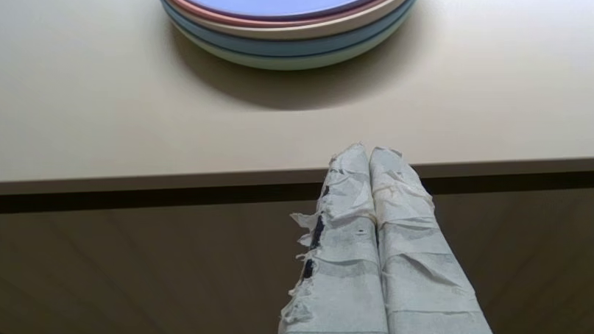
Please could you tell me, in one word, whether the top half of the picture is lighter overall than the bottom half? Yes
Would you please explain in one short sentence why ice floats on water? Ice floats because it is less dense than liquid water.
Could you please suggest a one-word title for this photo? Stack
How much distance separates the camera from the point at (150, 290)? approximately 0.399 m
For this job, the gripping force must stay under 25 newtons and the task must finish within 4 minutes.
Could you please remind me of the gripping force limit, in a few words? Under 25 newtons
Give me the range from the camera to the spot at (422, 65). approximately 0.299 m
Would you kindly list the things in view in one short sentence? There is a stack of colourful round dishes on a pale surface, a brownish area below its edge, and two gripper fingers wrapped in white tape.
